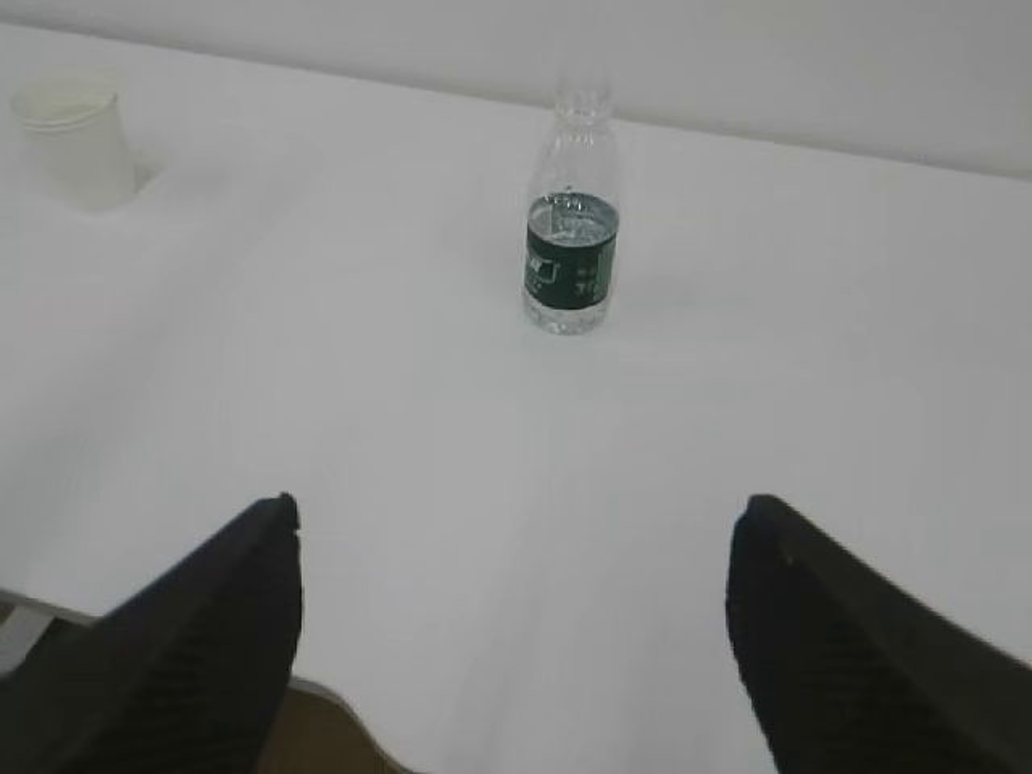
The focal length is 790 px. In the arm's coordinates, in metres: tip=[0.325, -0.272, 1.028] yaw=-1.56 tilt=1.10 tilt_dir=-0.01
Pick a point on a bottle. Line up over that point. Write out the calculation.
Bottle: at (573, 218)
Where the gripper would land: below the image
Offset right in the image ~ 0.054 m
Offset up in the image ~ 0.305 m
Image right, in the arm's axes = (cos(yaw), sin(yaw)) = (cos(-1.56), sin(-1.56)) = (0.011, -1.000)
Image up, in the arm's axes = (-sin(yaw), cos(yaw)) = (1.000, 0.011)
Move = offset right * image right + offset up * image up = 0.054 * (0.011, -1.000) + 0.305 * (1.000, 0.011) = (0.306, -0.051) m
New position = tip + move = (0.325, -0.272) + (0.306, -0.051) = (0.631, -0.323) m
Length of the move = sqrt(0.306**2 + (-0.051)**2) = 0.310 m
Lined up before moving (within 0.02 m)? 0.310 >= 0.02, so no
